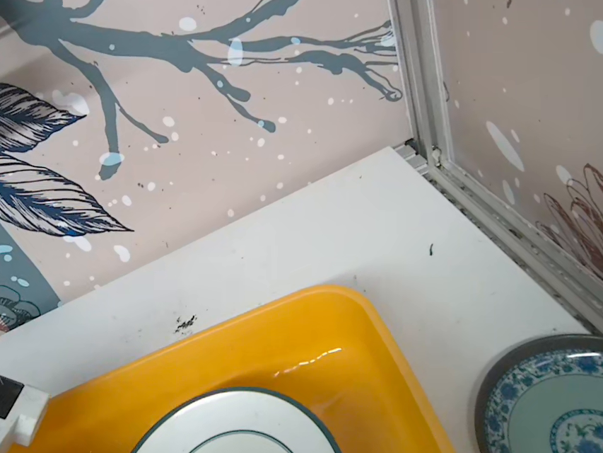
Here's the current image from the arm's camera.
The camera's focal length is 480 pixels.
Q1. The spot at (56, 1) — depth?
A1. 48.2 centimeters.

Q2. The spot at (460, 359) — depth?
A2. 42.9 centimeters.

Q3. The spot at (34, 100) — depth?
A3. 52.4 centimeters.

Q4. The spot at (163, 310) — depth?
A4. 57.5 centimeters.

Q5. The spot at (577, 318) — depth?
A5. 44.1 centimeters.

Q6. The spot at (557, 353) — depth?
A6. 40.0 centimeters.

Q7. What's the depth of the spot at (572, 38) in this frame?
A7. 38.4 centimeters.

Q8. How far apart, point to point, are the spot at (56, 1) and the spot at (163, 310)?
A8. 34.9 centimeters.

